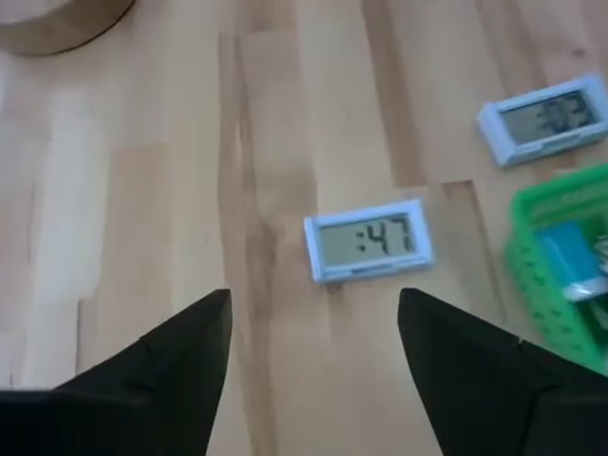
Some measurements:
Need the left-right offset of the green tray seen at [571, 198] wrt the fingertips. (Unit: millimetres) Leave out the unit. Positive means right.
+114
Is the fingertip distance to the white clock seen at [560, 118] shorter than 100 millimeters? Reply YES or NO.
NO.
In the wrist-mounted camera's picture, how far above or below the tool's aim does the green tray seen at [571, 198] appear in millimetres? Leave out the unit. Count down as positive.
-10
In the approach direction, what's the distance between the fingertips and the green tray seen at [571, 198] in millimetres? Leave out the unit.
72
